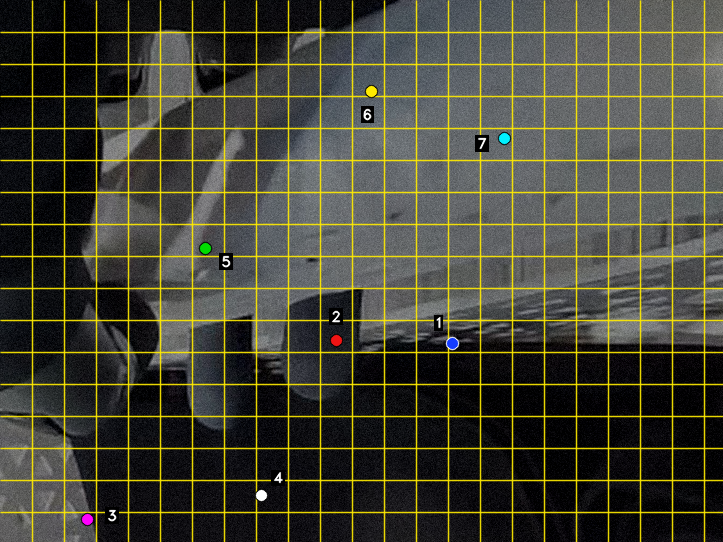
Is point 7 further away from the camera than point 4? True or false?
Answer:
False.
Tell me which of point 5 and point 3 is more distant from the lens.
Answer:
Point 3.
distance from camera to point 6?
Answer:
80 mm.
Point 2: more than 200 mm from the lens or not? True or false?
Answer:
False.
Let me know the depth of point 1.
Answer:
200 mm.
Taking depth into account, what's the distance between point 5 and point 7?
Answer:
46 mm.
